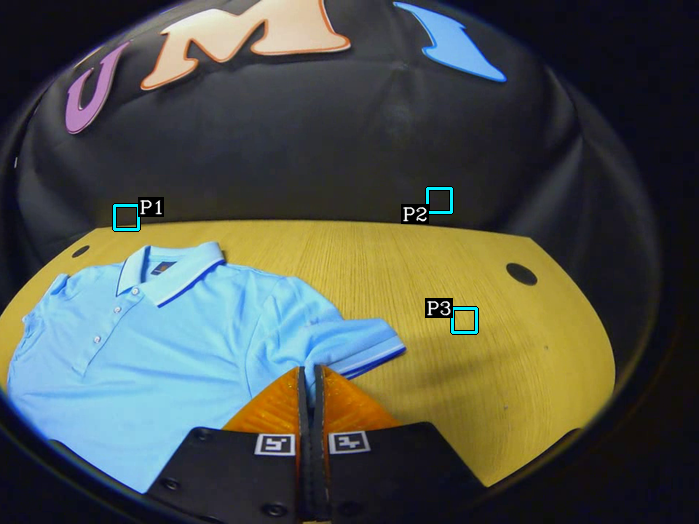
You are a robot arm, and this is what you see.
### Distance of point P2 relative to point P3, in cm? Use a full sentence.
The distance of point P3 from point P2 is about 26.3 cm.

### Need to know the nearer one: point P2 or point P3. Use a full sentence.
Between point P2 and point P3, the one more in the foreground is point P3.

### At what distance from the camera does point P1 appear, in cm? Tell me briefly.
The depth of point P1 is 33.5 cm.

